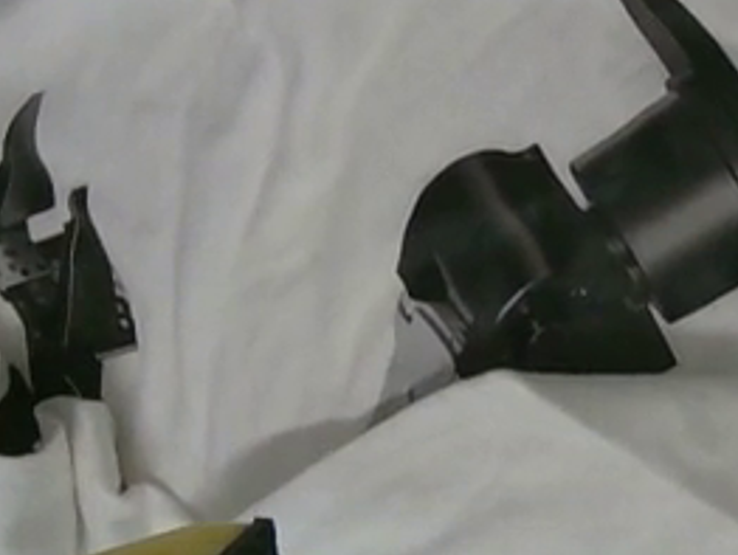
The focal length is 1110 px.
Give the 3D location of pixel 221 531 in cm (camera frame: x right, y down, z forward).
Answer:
(-1.1, 2.0, 9.2)

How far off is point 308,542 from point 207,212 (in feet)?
0.291

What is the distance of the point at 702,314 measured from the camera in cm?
21.3

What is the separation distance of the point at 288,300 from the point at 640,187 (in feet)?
0.347

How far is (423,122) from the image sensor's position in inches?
9.68

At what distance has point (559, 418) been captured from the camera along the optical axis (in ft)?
0.777

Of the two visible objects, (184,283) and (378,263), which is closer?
(378,263)

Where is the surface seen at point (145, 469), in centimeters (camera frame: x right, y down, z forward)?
(-6.4, 5.5, 34.5)

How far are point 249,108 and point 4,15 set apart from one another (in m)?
0.100

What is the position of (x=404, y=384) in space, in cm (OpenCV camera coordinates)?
(0.9, 2.5, 26.9)

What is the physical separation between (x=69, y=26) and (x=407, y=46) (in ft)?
0.388

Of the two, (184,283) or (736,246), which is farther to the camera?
(184,283)

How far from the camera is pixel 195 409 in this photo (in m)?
0.322

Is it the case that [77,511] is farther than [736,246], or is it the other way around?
[77,511]

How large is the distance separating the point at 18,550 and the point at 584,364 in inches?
7.65

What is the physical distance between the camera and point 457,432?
0.254 m

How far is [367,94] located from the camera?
10.02 inches

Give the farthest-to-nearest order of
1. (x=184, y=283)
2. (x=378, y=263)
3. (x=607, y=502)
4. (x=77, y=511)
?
(x=77, y=511)
(x=184, y=283)
(x=378, y=263)
(x=607, y=502)

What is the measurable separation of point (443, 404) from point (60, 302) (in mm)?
146

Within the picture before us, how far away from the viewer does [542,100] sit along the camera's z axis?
0.737 ft

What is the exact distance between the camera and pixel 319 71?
263mm

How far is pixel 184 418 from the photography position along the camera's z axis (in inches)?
12.84

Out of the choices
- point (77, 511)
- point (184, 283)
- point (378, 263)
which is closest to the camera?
point (378, 263)
